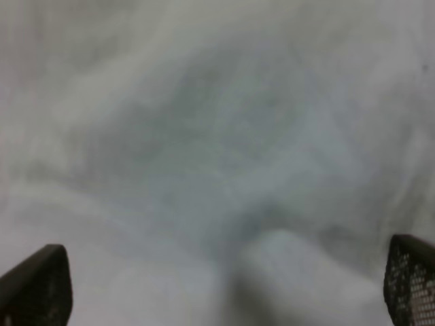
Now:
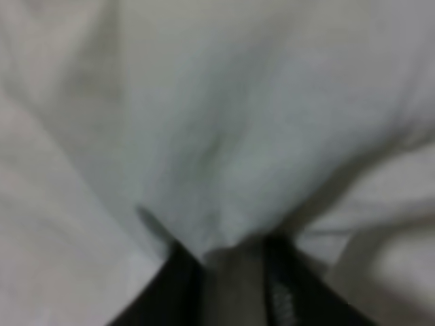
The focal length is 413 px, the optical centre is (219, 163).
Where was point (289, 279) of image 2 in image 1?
on the gripper
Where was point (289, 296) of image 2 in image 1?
on the gripper
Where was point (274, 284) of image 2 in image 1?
on the gripper
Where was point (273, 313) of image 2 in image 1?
on the gripper
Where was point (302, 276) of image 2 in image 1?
on the gripper
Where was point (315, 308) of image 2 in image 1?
on the gripper
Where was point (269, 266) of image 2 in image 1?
on the gripper
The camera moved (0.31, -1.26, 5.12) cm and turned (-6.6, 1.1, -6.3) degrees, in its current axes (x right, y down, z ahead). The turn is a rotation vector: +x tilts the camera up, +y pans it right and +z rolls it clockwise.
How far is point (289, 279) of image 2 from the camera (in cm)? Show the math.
Same point in image 1: it moves with the camera, so can't triangulate
Estimated depth ≈ 10.1 cm
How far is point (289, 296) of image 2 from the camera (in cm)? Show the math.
Same point in image 1: it moves with the camera, so can't triangulate
Estimated depth ≈ 9.2 cm
